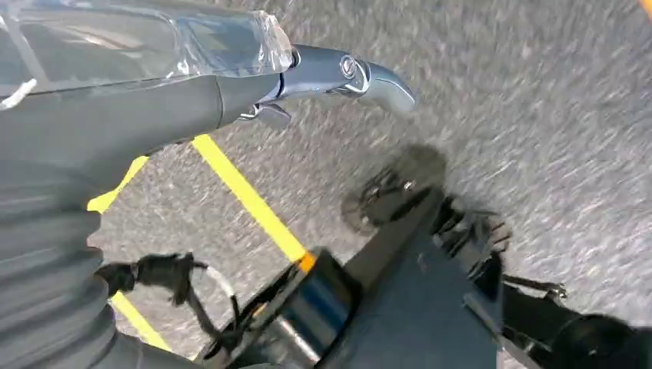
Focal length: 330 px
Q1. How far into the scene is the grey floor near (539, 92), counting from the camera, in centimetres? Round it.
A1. 23

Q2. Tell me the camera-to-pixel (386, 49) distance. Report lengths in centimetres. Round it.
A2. 24

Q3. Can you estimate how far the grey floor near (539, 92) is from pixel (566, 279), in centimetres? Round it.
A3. 16

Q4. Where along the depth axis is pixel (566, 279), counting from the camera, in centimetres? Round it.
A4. 28

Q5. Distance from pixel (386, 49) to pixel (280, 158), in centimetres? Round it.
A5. 12

